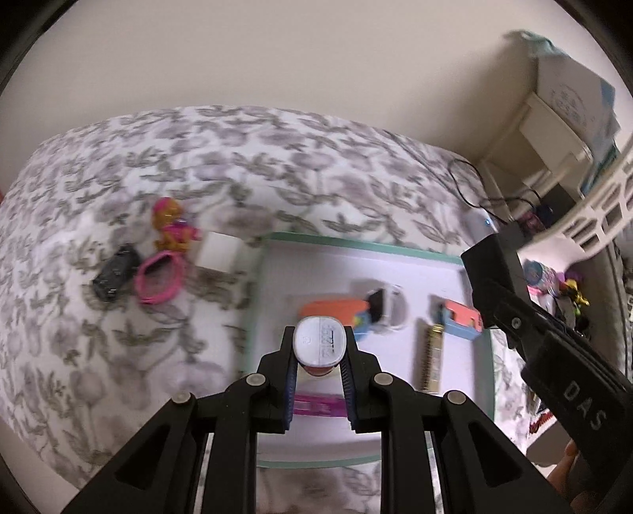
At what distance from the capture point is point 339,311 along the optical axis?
0.239m

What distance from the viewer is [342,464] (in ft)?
0.567

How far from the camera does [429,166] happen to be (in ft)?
1.390

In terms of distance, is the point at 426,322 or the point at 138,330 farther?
the point at 426,322

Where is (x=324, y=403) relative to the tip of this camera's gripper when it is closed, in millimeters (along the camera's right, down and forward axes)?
(8, 92, 78)

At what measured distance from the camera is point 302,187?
0.326 meters

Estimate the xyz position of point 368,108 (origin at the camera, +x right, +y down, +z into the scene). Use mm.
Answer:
(112, -346, 422)

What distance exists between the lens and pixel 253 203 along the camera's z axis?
300mm

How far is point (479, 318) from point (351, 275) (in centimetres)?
18.9

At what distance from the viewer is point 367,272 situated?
28.9 cm

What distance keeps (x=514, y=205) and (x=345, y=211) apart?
46.8cm

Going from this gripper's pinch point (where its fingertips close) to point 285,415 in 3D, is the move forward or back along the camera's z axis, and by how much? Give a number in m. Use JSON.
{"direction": "back", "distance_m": 0.059}

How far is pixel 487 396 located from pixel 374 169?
391 millimetres

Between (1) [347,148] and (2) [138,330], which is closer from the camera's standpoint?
(2) [138,330]

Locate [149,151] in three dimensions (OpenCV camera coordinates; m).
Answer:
(-0.289, -0.209, 0.311)

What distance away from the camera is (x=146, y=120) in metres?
0.346

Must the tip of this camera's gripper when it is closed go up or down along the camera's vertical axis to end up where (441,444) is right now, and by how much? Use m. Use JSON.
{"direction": "down", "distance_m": 0.022}

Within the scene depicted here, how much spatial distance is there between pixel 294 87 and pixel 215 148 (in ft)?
0.691

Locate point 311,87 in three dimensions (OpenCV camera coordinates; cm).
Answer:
(-0.9, -36.6, 38.2)

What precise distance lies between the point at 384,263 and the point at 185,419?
0.279 meters

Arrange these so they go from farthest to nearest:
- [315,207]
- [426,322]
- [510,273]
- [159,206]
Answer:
1. [315,207]
2. [426,322]
3. [159,206]
4. [510,273]

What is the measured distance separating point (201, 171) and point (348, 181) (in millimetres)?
221

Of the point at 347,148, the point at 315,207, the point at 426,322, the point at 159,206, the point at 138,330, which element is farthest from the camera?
the point at 347,148

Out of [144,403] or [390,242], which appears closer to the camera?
[144,403]

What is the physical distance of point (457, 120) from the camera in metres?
0.431

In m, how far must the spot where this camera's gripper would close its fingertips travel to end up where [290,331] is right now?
0.022

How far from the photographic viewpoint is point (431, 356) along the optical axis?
0.791ft
